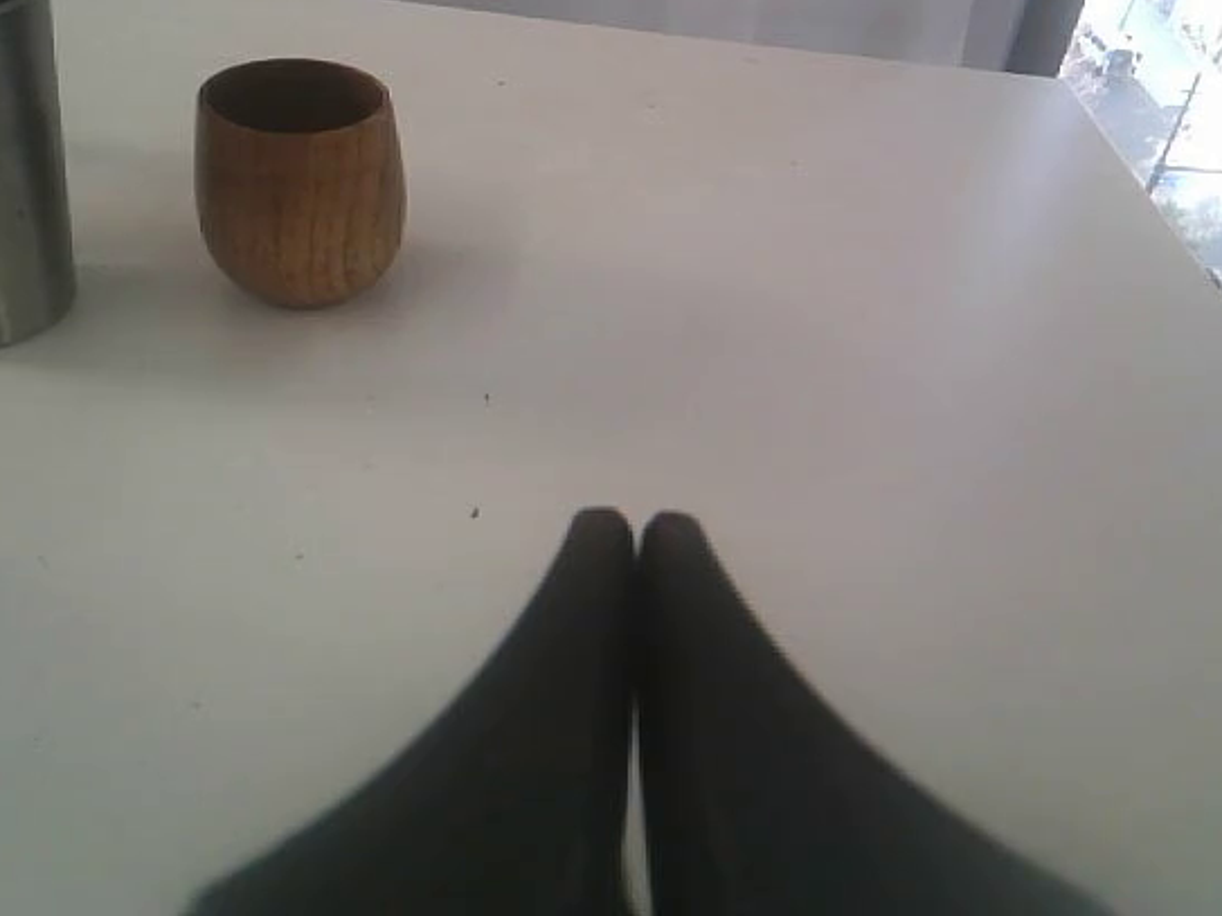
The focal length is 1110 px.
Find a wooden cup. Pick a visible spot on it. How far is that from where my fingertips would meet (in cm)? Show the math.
Where the fingertips would meet: pixel (639, 638), depth: about 12.0 cm
Wooden cup: pixel (300, 160), depth: about 41.2 cm
Ahead = object depth - fingertip depth = 41.2 - 12.0 = 29.2 cm
Right of the fingertips: about -12.2 cm
Down from the fingertips: about -9.5 cm
Straight-line distance = sqrt(ahead^2 + right^2 + down^2) = sqrt(29.2^2 + (-12.2)^2 + (-9.5)^2) = 33.0 cm
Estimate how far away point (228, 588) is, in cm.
33.3
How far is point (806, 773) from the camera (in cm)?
7.1
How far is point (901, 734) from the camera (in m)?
0.318
